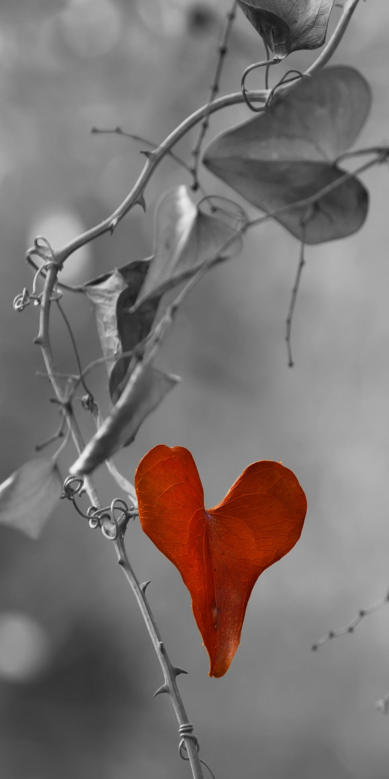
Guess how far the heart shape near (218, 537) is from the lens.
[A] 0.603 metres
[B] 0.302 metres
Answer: B
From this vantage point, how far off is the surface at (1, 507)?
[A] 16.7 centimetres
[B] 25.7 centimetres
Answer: B
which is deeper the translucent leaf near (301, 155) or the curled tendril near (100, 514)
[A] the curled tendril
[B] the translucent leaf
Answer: A
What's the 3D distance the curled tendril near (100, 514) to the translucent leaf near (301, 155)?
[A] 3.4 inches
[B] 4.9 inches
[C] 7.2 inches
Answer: B
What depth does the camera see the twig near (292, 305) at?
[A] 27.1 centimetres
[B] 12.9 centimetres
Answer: A
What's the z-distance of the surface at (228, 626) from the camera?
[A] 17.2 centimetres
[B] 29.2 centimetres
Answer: B
